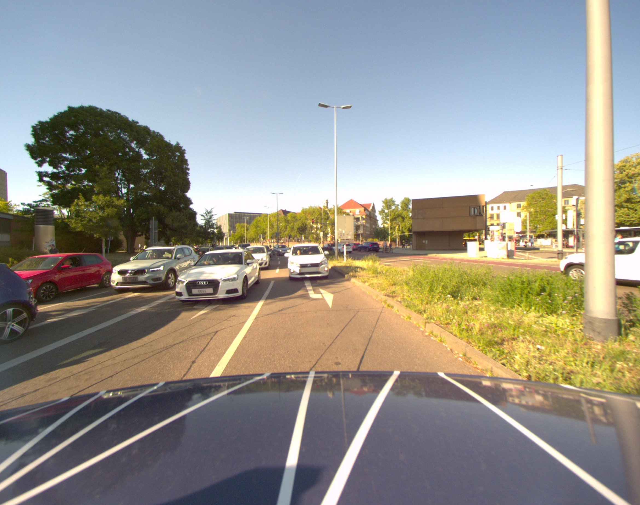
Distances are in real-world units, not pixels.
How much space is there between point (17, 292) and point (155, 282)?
13.0 feet

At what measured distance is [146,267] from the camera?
8.54 m

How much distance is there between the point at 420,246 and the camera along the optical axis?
40.1 m

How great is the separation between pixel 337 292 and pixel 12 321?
708 centimetres

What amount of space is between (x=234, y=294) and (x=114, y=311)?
3.44m

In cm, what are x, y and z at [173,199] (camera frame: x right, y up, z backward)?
(-2018, 731, -3370)

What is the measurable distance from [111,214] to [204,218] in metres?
24.2

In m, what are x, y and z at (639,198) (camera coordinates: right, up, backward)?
(67.29, 11.42, -54.55)

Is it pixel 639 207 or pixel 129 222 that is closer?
pixel 129 222

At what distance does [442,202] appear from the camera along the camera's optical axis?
35.3 metres

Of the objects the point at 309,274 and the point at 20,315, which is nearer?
the point at 20,315

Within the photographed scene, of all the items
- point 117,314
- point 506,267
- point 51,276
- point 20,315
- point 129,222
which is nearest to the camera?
point 20,315

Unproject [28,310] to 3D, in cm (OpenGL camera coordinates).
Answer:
(-541, -108, -451)

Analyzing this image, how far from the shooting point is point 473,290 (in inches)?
276

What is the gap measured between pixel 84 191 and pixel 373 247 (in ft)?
124

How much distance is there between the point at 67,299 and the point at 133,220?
90.8 feet

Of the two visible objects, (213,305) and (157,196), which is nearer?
(213,305)

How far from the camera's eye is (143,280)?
8182 mm

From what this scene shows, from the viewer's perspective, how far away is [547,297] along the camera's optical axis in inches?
209

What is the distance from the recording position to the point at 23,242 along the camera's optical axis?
26534 mm

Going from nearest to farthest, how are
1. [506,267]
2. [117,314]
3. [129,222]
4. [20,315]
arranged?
[20,315]
[117,314]
[506,267]
[129,222]

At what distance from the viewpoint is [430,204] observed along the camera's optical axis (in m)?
35.9

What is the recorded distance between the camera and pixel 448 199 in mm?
35012
